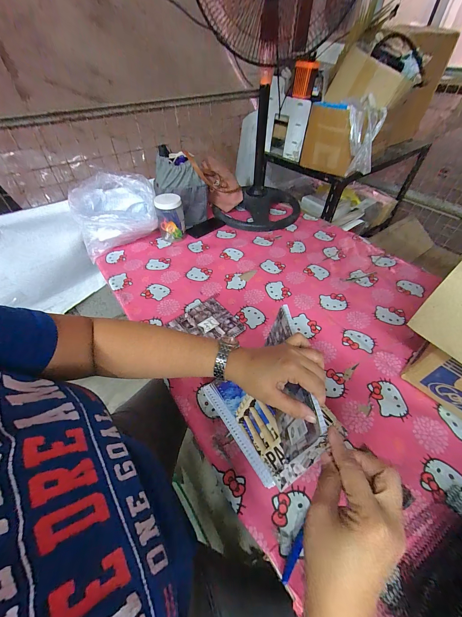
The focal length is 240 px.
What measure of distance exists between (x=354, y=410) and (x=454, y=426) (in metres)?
0.196

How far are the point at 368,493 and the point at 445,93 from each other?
1883 mm

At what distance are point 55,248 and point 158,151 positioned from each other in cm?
53.4

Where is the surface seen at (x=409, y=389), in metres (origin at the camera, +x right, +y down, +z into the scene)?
(0.400, 0.182, 0.540)

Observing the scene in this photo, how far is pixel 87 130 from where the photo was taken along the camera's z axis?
0.780 meters

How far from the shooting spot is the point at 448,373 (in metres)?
0.474

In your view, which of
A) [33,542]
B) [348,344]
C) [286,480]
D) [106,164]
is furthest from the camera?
[106,164]

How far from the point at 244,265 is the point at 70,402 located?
692 mm

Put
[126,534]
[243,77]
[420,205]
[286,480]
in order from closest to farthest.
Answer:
[126,534]
[286,480]
[243,77]
[420,205]

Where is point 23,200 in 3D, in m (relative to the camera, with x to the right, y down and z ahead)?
(-0.685, -0.356, 0.797)

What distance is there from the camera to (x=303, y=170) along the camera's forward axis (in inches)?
41.12

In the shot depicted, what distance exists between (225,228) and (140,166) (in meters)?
0.394

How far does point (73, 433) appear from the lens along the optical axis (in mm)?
227

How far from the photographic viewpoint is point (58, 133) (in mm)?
746

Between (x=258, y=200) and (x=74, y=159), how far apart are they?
0.725 meters

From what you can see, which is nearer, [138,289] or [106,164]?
[138,289]

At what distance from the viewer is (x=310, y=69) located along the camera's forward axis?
934 millimetres

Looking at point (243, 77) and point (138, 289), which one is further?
point (243, 77)

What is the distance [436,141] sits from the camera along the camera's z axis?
134.4 cm

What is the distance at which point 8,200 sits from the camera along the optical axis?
768 mm

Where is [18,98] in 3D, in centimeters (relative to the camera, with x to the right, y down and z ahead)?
(-68.0, -67.1, 76.9)

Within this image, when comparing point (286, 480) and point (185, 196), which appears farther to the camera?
point (185, 196)

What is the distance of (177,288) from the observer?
0.774 m
